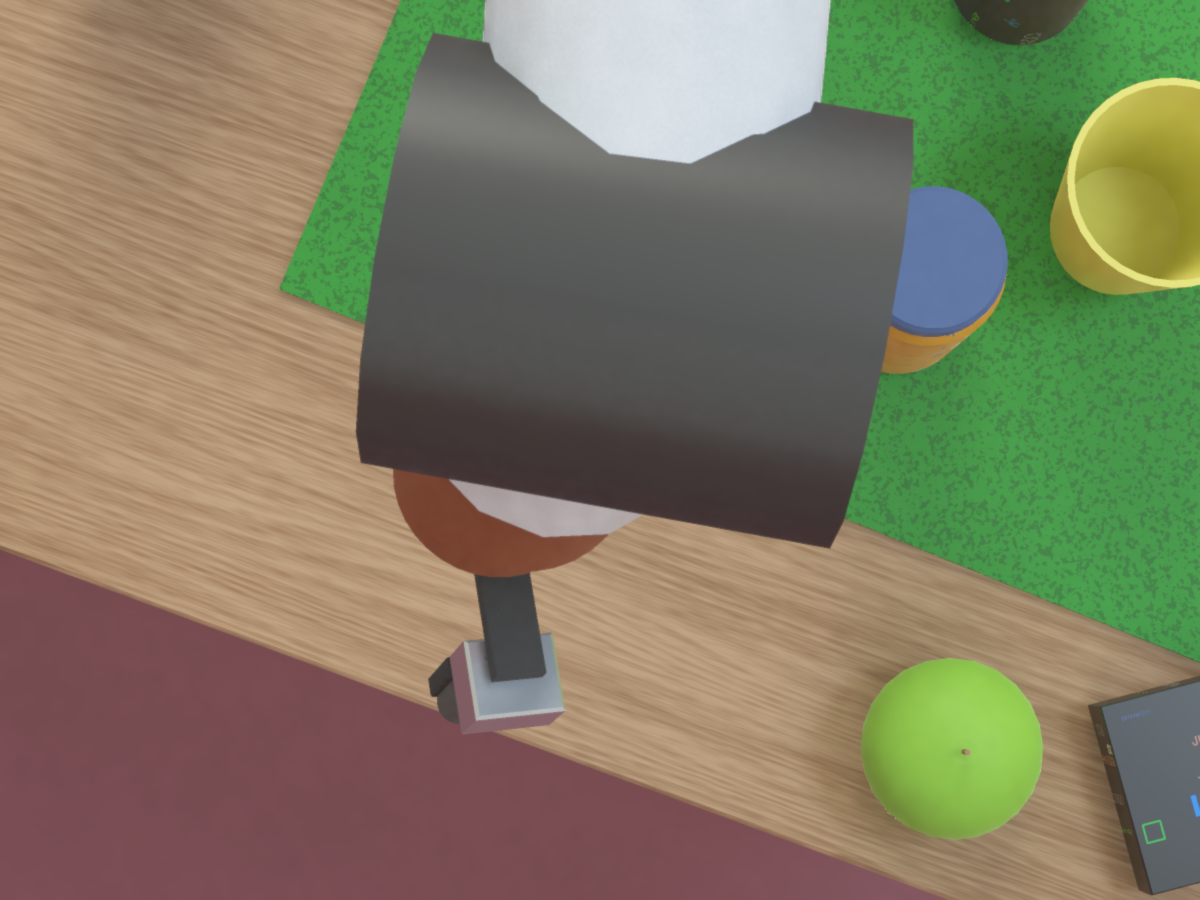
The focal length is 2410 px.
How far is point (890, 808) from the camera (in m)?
1.073
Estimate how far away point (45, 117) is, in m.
1.146
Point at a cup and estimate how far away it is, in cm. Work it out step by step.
Pixel: (1134, 192)
Edge pixels: (1125, 89), (1125, 293)
Span in pixels = 293 - 89 = 204 px
Actual span ≈ 9.3 cm
Depth = focal length * actual span / span in pixels = 2410 * 9.3 / 204 = 109.9 cm
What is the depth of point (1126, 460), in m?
1.131
